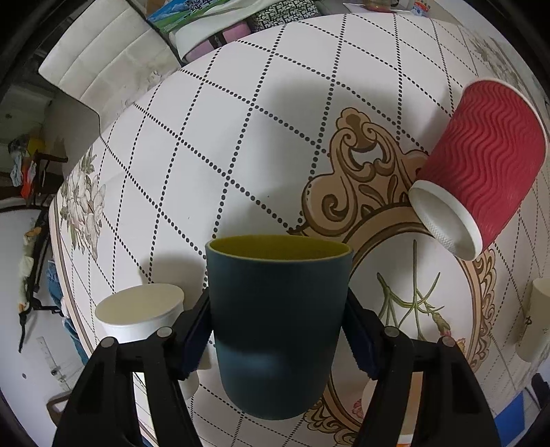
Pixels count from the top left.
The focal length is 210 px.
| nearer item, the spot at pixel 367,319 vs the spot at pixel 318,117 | The spot at pixel 367,319. |
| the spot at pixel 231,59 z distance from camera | 5.4 inches. |
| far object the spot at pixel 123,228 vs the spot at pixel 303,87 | The spot at pixel 123,228. |
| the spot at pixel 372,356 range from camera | 2.5 inches. |
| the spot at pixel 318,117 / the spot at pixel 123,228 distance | 7.6 inches. |
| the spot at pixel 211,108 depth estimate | 5.6 inches. |
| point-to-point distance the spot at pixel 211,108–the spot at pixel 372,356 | 7.3 inches. |
